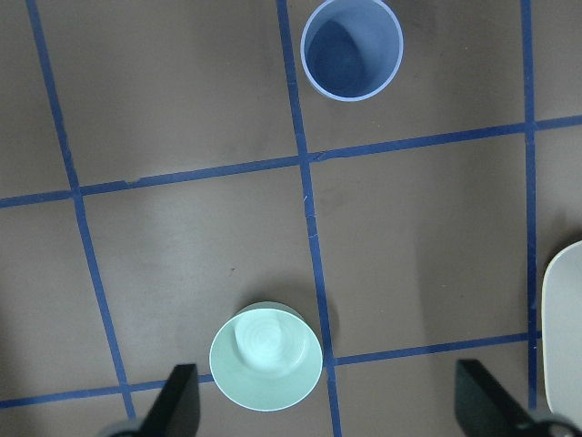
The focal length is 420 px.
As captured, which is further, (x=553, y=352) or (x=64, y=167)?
(x=553, y=352)

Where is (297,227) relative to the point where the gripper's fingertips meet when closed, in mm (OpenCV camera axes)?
(-6, -48, 299)

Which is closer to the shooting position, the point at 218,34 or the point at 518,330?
the point at 218,34

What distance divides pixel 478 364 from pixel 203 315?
384mm

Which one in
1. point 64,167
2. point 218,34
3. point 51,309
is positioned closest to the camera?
point 218,34

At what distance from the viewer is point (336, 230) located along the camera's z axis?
0.460 m

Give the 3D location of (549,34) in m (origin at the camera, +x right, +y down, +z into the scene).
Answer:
(0.255, -0.183, 0.417)

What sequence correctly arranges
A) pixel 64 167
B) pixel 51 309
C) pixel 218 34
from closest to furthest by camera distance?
pixel 218 34
pixel 64 167
pixel 51 309

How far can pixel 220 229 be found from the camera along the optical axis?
46.0cm

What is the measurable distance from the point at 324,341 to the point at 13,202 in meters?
0.375

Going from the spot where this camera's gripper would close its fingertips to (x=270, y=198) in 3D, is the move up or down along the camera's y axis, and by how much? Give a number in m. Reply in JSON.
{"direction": "up", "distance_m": 0.080}

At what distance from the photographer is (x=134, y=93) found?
430 millimetres

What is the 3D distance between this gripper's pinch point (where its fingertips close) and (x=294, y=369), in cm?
34.9

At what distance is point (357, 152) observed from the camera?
17.40 inches

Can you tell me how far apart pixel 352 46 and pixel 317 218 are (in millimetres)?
176

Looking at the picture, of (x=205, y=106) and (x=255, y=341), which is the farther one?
(x=255, y=341)

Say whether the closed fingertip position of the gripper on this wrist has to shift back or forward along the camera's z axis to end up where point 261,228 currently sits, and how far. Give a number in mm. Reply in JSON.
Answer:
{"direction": "forward", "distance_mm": 299}

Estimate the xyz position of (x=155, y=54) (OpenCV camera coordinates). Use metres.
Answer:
(-0.137, -0.164, 0.421)

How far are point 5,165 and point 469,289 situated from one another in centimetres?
52.1

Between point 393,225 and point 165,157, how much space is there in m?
0.252

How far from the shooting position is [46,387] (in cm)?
50.1

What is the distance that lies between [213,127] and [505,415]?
383 millimetres

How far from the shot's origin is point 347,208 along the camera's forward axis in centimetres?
45.5

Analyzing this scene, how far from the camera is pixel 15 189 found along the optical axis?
1.480 ft

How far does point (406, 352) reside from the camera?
491 millimetres

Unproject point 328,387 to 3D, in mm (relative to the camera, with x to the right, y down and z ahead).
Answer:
(42, 200, 500)

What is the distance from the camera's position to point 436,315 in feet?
1.579
